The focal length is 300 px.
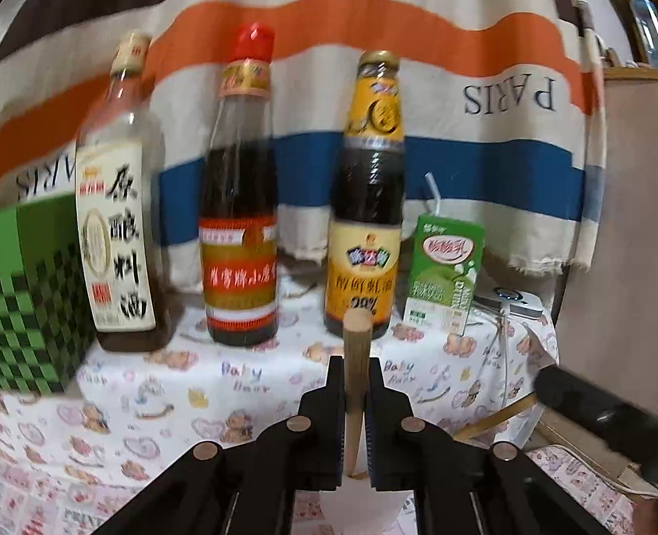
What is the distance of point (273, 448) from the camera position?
66mm

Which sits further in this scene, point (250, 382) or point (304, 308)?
point (304, 308)

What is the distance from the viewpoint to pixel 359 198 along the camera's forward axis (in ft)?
0.723

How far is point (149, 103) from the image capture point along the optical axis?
18.6 cm

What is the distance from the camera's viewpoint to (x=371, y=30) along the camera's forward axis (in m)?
0.201

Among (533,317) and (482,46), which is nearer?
(482,46)

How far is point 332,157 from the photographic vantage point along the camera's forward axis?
0.764 feet

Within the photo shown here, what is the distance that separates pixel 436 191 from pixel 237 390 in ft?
0.814

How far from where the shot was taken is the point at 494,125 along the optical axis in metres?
0.249

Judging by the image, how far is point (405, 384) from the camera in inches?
10.04

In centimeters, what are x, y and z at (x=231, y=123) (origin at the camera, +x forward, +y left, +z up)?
(19.2, 7.2, 10.4)

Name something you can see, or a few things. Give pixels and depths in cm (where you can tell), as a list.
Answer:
- wooden chopstick [355, 353]
- translucent plastic cup [362, 504]: 16.5 cm

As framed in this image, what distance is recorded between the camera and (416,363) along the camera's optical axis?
250 mm

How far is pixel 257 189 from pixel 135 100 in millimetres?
125

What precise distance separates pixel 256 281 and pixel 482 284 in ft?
0.962

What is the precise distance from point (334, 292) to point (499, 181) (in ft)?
0.642

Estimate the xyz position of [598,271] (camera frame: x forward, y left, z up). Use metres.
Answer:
(0.250, -0.317, 0.002)

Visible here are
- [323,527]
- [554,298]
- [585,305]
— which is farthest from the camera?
[554,298]
